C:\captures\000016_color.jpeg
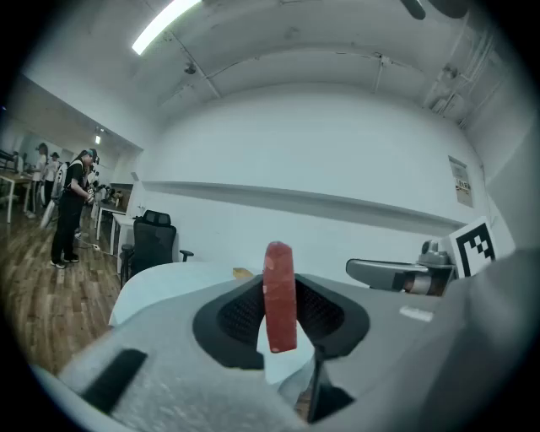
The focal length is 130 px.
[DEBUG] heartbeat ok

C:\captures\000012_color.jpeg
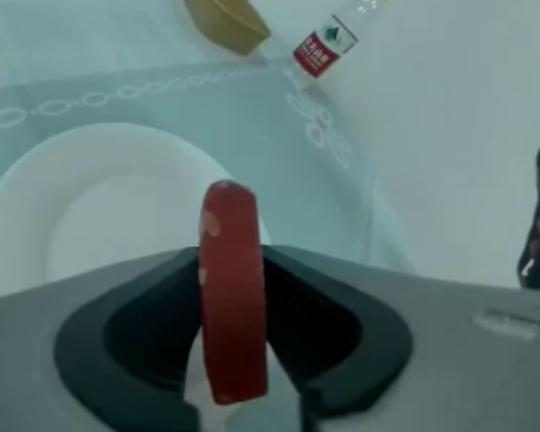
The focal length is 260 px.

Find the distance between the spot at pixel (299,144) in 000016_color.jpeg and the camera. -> 107.2cm
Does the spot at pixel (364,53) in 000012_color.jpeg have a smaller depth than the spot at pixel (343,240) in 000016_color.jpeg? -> yes
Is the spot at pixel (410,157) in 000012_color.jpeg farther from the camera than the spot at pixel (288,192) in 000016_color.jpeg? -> no
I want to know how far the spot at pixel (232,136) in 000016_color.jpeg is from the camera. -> 131.9cm
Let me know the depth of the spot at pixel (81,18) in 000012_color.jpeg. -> 12.7cm
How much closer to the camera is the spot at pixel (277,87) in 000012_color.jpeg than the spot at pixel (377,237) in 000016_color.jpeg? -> 56.2cm
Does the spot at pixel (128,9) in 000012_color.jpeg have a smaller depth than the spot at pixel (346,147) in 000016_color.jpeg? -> yes
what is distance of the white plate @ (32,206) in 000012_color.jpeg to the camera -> 8.5cm
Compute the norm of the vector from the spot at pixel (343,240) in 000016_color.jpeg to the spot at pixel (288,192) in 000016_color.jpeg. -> 63.6cm
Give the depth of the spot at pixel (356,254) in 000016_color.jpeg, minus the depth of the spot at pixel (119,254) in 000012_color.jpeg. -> 82.1cm
